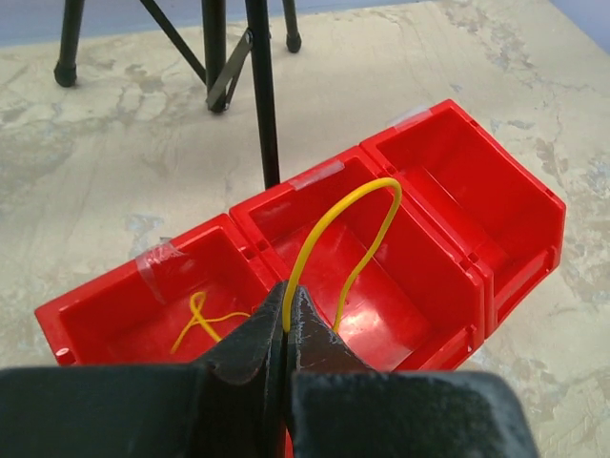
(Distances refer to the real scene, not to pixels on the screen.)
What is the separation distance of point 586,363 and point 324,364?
36.9cm

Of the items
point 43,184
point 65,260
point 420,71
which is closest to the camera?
point 65,260

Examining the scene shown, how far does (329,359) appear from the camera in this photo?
0.077 m

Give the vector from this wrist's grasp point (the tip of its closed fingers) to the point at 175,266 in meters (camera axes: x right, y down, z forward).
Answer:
(-0.078, -0.002, 0.087)

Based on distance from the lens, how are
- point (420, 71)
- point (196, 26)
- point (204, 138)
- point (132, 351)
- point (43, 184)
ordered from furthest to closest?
point (420, 71), point (196, 26), point (204, 138), point (43, 184), point (132, 351)

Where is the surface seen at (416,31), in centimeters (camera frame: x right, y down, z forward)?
(15.2, -29.1, 53.3)

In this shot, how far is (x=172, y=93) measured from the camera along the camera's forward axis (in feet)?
1.277

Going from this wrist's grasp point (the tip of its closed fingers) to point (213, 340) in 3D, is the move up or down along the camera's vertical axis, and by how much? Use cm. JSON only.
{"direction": "down", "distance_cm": 5.7}

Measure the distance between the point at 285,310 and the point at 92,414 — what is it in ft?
0.272

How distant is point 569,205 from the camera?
16.62 inches

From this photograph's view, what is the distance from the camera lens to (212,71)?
13.19 inches

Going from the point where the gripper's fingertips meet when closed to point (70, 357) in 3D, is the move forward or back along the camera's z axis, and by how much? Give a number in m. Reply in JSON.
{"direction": "forward", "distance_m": 0.041}

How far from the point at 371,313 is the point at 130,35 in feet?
1.324

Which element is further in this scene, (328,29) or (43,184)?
(328,29)

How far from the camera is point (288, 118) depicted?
40.3cm

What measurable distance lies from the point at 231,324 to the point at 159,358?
0.181 feet

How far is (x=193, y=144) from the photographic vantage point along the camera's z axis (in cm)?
36.3

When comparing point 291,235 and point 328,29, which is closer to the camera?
point 291,235

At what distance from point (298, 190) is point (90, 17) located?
1.137ft

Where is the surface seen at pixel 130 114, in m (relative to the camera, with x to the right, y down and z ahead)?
(-0.180, -0.117, 0.367)

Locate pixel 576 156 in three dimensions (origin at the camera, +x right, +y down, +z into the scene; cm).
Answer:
(33.7, -9.6, 46.7)

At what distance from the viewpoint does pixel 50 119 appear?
0.347 m

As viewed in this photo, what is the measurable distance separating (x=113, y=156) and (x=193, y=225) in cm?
10.4

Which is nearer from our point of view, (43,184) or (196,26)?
(43,184)

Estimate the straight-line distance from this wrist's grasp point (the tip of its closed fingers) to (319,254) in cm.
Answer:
18.3

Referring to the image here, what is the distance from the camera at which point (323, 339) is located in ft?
0.294

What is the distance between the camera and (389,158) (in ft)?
1.110
